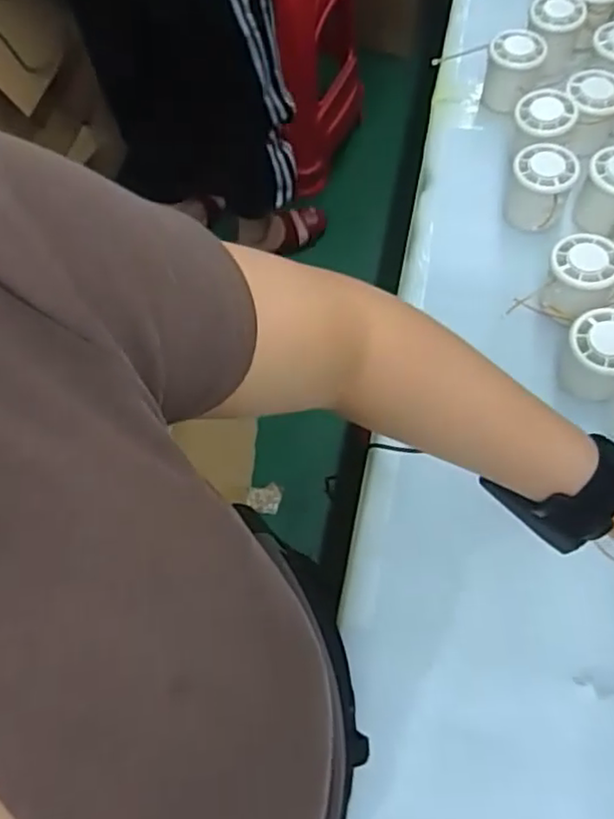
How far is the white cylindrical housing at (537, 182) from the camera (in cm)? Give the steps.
Opposite edges: (540, 143), (540, 231)
Physical size ≈ 8.0 cm
Size in pixels = 231 - 143 = 88 px
Focal length ≈ 650 px
Depth = focal length · physical size / size in pixels = 650 · 8.0 / 88 = 59.1 cm
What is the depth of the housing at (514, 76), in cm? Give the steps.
Opposite edges: (527, 29), (494, 112)
Physical size ≈ 9.0 cm
Size in pixels = √((527 - 494)² + (112 - 29)²) = 89 px
Depth = focal length · physical size / size in pixels = 650 · 9.0 / 89 = 65.7 cm
